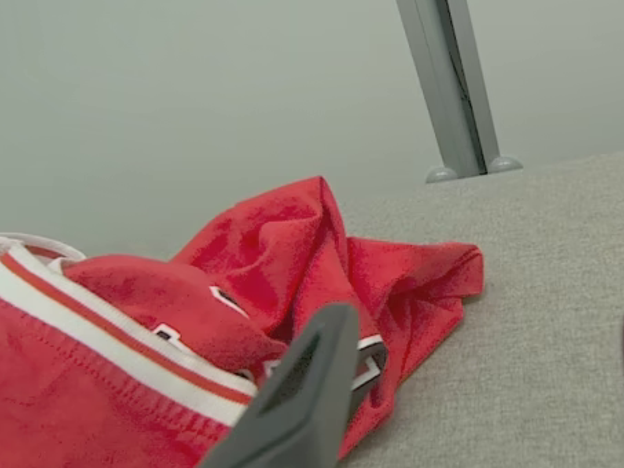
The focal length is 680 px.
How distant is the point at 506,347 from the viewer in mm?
259

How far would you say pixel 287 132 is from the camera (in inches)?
30.63

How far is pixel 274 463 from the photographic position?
0.079 m

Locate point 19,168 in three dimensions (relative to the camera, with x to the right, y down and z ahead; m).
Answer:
(-0.331, -0.074, 0.911)

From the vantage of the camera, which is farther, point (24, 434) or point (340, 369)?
point (24, 434)

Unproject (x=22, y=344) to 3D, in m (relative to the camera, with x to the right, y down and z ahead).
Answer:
(-0.077, 0.031, 0.209)

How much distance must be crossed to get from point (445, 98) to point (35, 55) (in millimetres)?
437

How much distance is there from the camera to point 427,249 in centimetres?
26.2

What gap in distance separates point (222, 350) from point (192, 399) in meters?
0.019

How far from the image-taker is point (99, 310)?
21.8cm

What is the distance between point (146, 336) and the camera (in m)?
0.217

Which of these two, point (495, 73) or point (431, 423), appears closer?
point (431, 423)

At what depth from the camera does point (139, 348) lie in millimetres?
214

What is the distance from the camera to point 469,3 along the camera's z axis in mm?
645

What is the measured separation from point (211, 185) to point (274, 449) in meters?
0.775

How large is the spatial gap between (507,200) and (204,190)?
52.5 cm

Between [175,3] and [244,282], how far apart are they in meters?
0.555

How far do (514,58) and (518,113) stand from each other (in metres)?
0.057

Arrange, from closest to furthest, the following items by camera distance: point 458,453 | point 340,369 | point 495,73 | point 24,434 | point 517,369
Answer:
1. point 340,369
2. point 24,434
3. point 458,453
4. point 517,369
5. point 495,73

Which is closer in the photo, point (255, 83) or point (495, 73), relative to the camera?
point (495, 73)

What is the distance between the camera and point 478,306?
0.952 ft

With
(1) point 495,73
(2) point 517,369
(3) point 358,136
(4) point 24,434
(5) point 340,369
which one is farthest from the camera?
(3) point 358,136

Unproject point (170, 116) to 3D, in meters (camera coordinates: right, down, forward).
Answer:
(-0.147, -0.127, 0.811)
